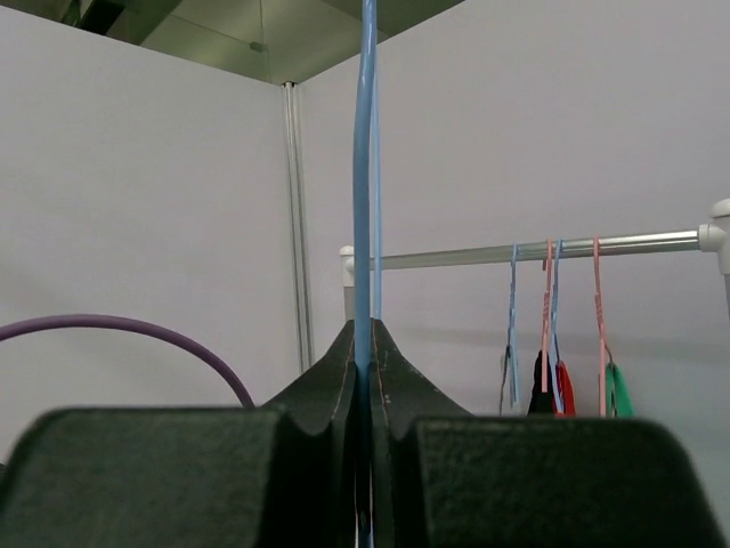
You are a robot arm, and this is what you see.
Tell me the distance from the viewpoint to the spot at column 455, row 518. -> Roughly 30 millimetres from the viewpoint.
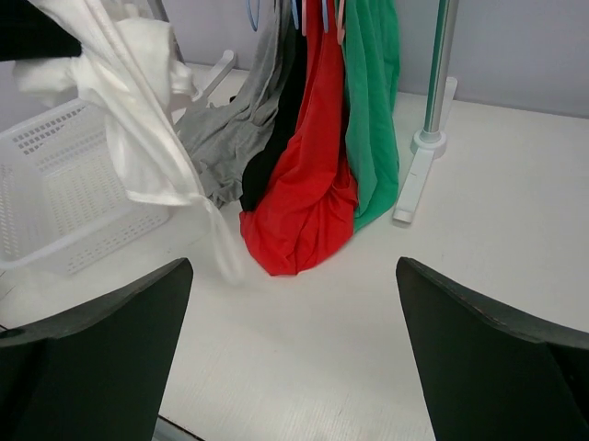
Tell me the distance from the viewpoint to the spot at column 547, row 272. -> Roughly 483 millimetres from the viewpoint.
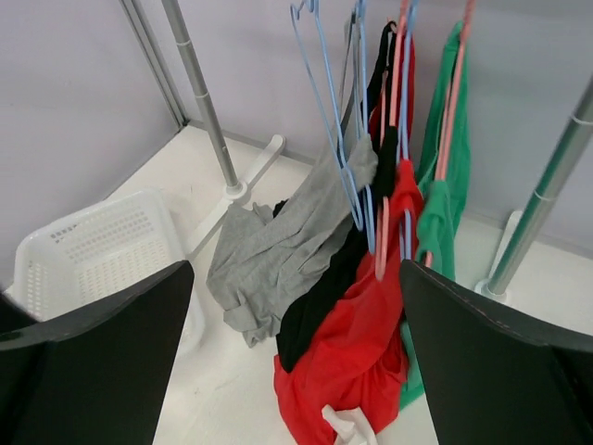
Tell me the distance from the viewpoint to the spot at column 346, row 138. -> Roughly 497 millimetres from the viewpoint.
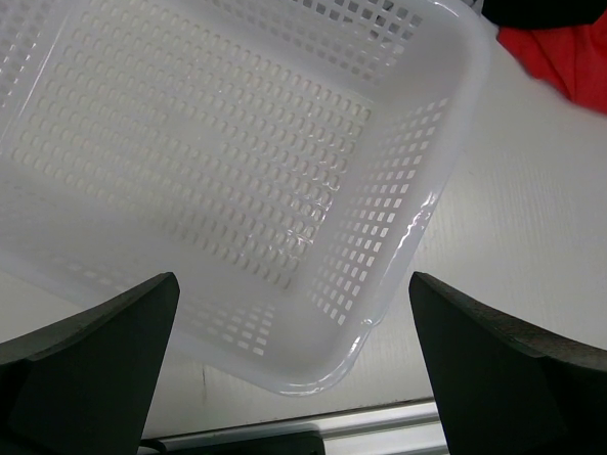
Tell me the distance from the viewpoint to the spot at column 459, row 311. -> Roughly 106 millimetres from the viewpoint.
